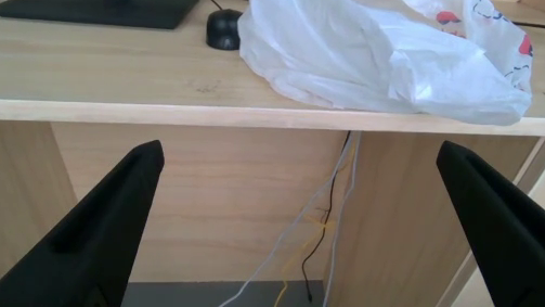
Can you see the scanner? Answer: no
Which is further off, the spot at x=350, y=78 or the shopping bag at x=385, y=39? If something is missing from the image, reply "none". Answer: the spot at x=350, y=78
I'd like to know the distance between the spot at x=351, y=149 and the spot at x=217, y=78. Give it in inches. Answer: about 20.0 inches
